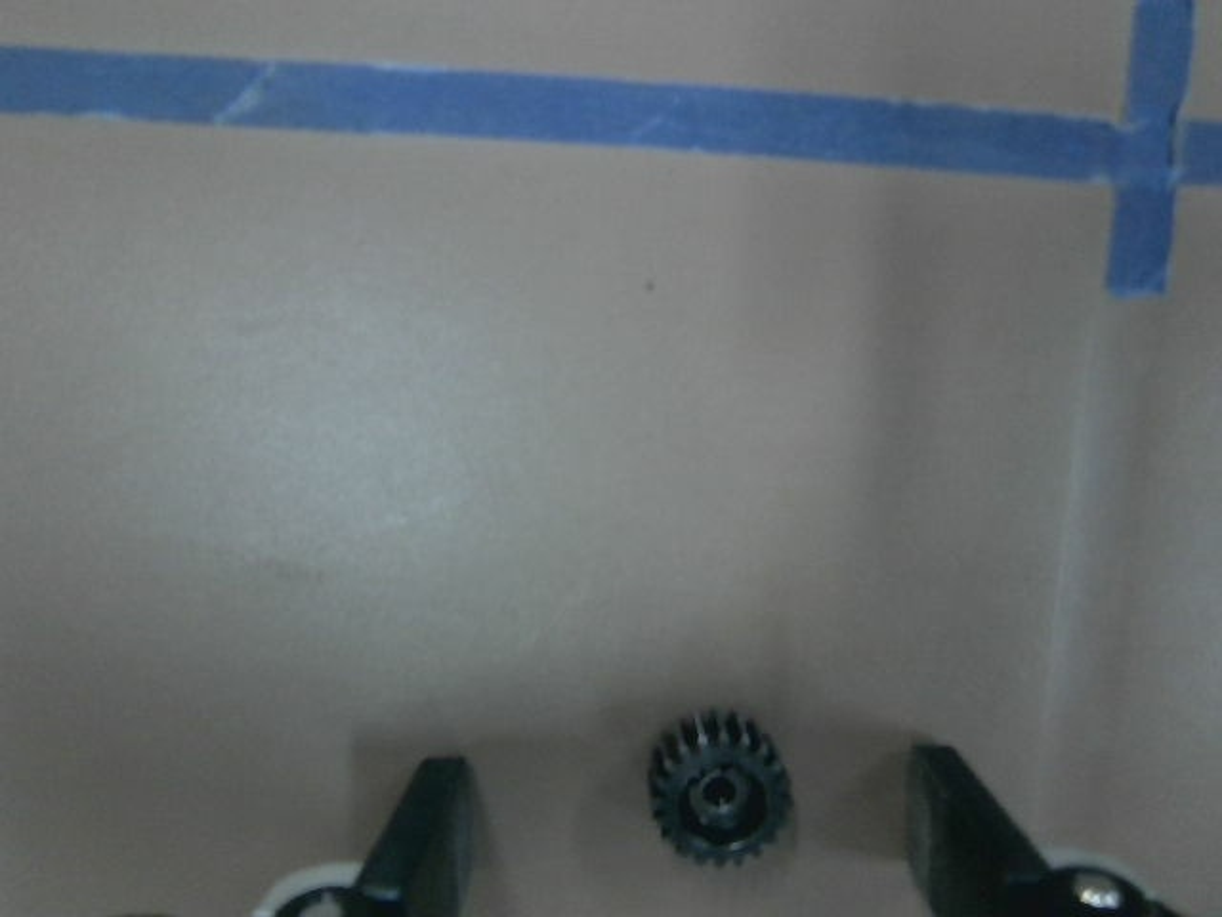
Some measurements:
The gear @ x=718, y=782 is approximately 2.1 cm in width.
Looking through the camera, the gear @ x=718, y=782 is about 14.0 cm away.
